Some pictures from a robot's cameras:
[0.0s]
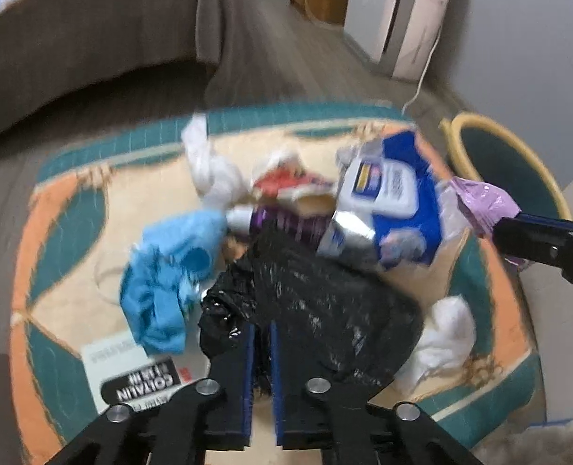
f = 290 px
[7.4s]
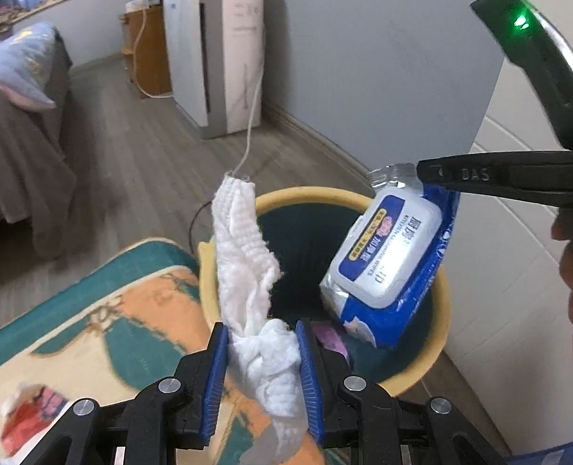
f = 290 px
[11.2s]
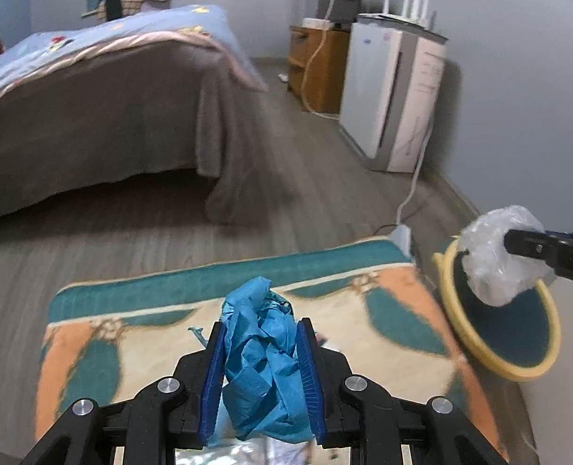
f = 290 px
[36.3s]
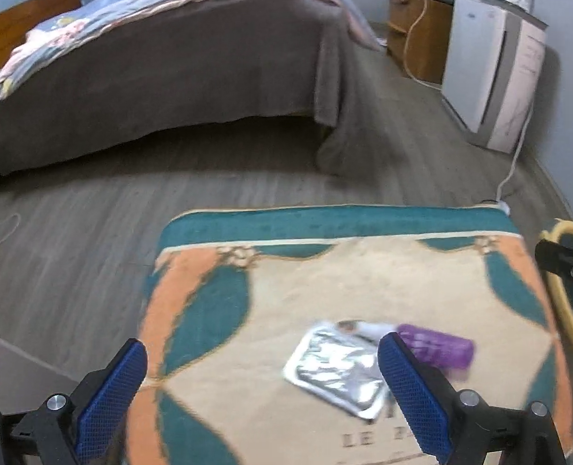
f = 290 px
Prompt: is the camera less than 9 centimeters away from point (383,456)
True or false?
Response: False.

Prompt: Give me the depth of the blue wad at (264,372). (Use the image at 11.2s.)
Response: 9.8 centimeters.

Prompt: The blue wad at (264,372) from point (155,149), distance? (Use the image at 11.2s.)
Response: 69.1 centimeters.

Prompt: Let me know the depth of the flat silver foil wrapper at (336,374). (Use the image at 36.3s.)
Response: 24.1 centimeters.

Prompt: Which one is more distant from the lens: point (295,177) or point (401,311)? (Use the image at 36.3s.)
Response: Point (295,177).

